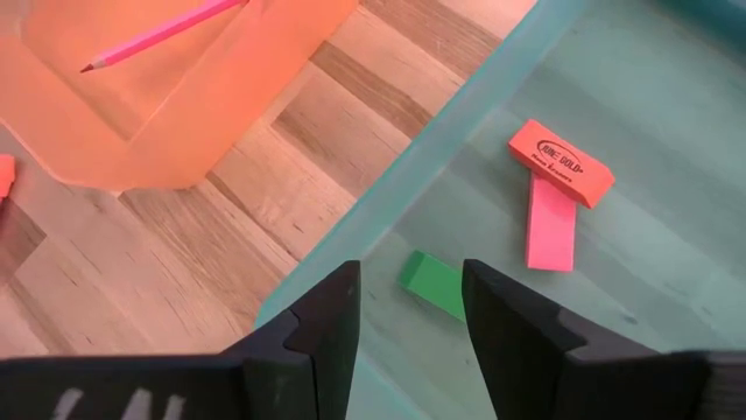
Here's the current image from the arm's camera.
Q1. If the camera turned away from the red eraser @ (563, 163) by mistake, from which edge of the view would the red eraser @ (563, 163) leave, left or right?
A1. Right.

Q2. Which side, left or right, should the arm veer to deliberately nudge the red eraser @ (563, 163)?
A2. Right.

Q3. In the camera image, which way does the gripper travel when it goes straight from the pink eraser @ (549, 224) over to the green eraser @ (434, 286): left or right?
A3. Left.

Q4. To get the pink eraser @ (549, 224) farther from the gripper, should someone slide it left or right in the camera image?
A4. Right.

